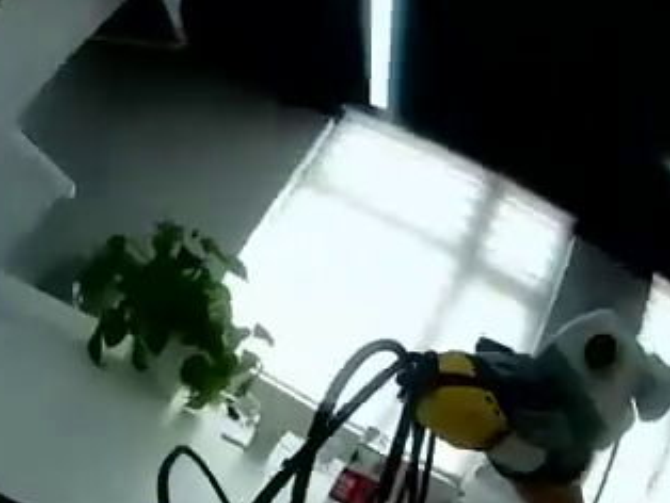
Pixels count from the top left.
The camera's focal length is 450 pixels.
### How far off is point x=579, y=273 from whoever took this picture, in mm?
2552

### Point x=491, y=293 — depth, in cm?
256.8

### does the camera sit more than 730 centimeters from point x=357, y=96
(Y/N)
N.

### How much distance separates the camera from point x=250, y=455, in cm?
77.6

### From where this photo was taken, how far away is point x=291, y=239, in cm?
277.0

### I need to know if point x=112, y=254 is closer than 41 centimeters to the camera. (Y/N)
N.

